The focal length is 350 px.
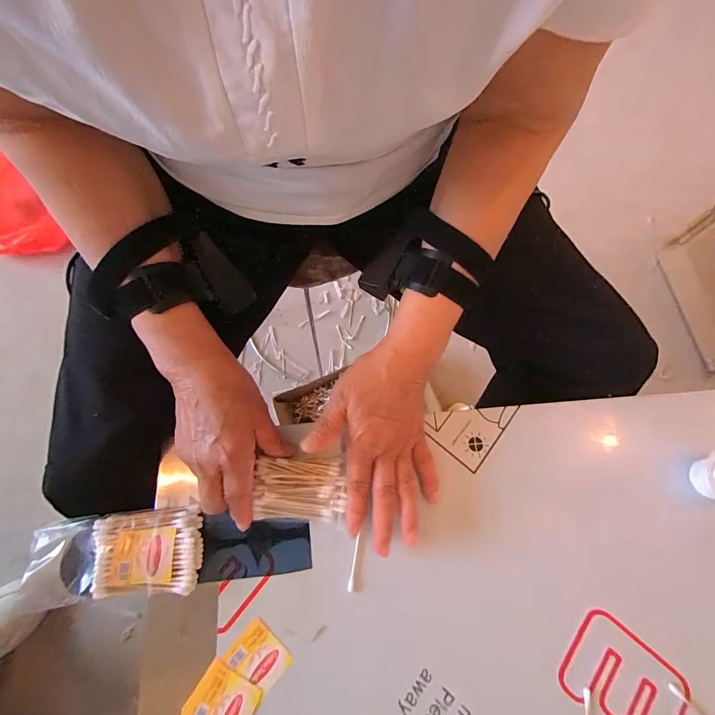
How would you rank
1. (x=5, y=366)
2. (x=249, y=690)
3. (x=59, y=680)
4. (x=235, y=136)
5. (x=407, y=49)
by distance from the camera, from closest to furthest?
1. (x=407, y=49)
2. (x=235, y=136)
3. (x=249, y=690)
4. (x=59, y=680)
5. (x=5, y=366)

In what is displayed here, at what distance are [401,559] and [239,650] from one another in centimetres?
14.6

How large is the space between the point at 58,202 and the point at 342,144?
0.666ft

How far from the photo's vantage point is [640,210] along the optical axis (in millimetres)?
1329

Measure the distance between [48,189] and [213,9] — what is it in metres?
0.182

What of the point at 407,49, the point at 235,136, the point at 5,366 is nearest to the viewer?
the point at 407,49

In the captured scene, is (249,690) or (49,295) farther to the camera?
(49,295)

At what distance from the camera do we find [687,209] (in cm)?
122.1

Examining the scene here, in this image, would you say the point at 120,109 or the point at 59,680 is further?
the point at 59,680

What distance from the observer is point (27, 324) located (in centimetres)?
89.3

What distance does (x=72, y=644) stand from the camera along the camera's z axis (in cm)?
63.6

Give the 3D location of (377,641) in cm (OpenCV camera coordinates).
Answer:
(1.6, 23.0, 28.5)

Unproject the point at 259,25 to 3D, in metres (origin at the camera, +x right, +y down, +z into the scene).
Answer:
(-0.040, -0.136, 0.144)

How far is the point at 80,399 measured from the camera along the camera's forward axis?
0.311 m

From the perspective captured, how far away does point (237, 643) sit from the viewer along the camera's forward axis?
0.279 m

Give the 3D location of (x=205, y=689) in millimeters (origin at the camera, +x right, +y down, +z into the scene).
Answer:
(-116, 254, 269)

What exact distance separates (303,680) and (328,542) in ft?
0.319

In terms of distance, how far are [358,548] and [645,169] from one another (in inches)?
70.27

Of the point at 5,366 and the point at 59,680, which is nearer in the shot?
the point at 59,680

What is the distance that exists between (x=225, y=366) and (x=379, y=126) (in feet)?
0.653

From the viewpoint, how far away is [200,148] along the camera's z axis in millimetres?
188

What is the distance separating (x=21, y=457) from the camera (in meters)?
0.839

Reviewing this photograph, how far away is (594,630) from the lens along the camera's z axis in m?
0.293
